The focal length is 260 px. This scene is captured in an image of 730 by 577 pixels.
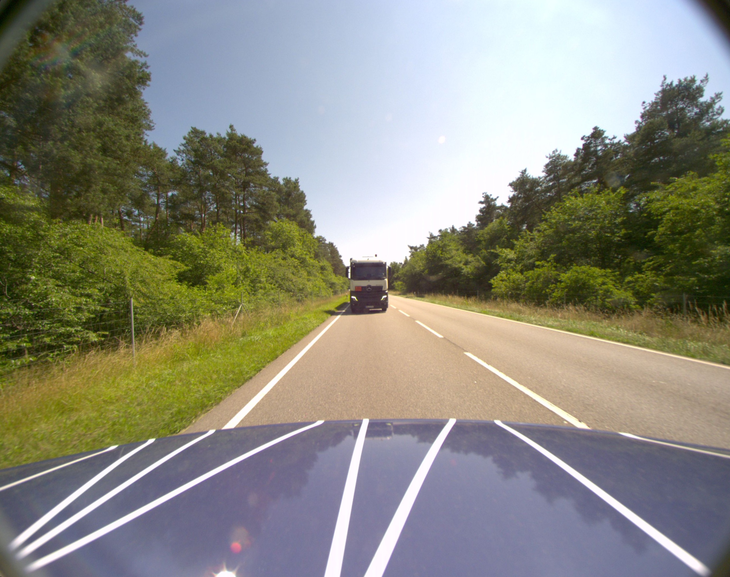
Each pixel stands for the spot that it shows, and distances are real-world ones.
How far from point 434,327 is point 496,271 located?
92.9 ft

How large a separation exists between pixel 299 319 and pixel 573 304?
16.6m

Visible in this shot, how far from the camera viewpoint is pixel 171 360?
5.40 metres

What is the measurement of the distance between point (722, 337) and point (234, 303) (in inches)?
704

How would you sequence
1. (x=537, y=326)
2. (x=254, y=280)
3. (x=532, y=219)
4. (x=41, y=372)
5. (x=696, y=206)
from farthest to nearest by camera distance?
(x=532, y=219), (x=254, y=280), (x=696, y=206), (x=537, y=326), (x=41, y=372)

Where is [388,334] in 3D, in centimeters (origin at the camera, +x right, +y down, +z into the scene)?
(80, 154, 930)

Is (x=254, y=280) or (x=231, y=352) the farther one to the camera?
(x=254, y=280)

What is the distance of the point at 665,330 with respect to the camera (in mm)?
8188

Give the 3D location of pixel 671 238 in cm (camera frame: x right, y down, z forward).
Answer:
(2027, -353, 1702)

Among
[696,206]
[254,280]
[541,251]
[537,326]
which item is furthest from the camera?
[541,251]

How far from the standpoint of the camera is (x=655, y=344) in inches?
261

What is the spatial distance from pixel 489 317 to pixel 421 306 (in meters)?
8.86

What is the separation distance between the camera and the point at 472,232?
2488 inches

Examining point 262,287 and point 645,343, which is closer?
point 645,343

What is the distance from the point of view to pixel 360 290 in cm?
1612

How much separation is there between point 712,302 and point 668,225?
734cm

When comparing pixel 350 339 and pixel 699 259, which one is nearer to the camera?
pixel 350 339

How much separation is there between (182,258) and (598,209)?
33.4m

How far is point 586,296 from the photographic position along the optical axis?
15.7 metres

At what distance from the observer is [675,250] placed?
13504 millimetres

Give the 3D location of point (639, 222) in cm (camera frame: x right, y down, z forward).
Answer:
(2325, -581, 2184)

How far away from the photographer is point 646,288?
582 inches

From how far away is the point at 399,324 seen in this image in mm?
11701
